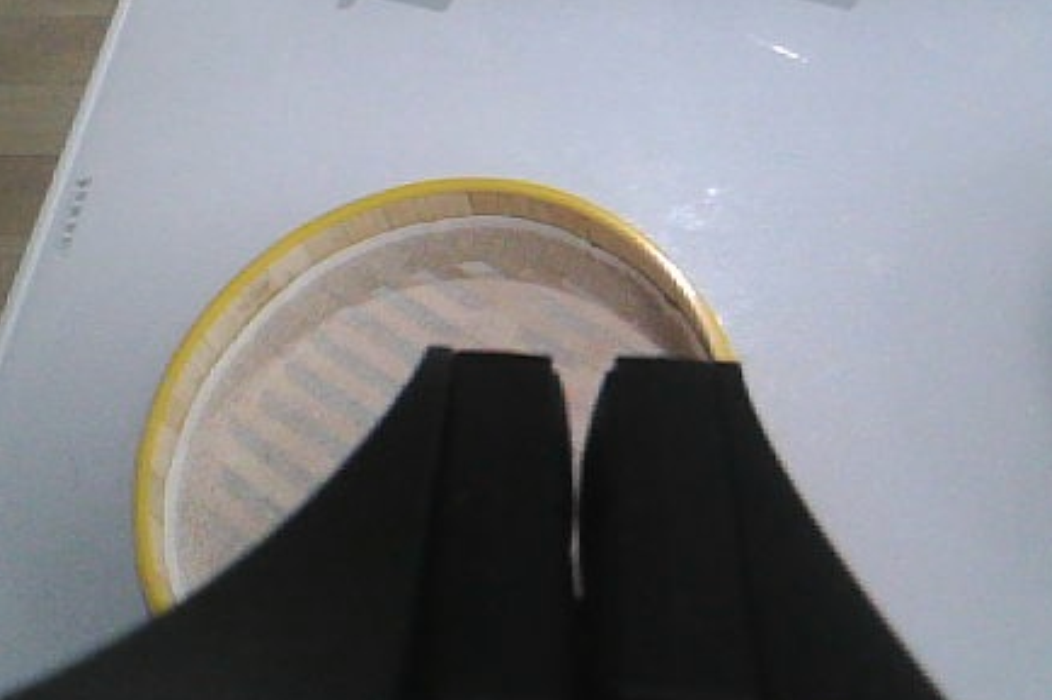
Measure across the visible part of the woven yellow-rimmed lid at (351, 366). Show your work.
Actual span ≈ 20.3 cm
Edges: (139, 453), (653, 244)
Span in pixels = sqrt((653 - 139)^2 + (453 - 244)^2) = 555 px
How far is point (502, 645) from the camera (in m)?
0.076
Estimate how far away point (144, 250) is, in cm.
56.5
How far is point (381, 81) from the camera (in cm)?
60.8
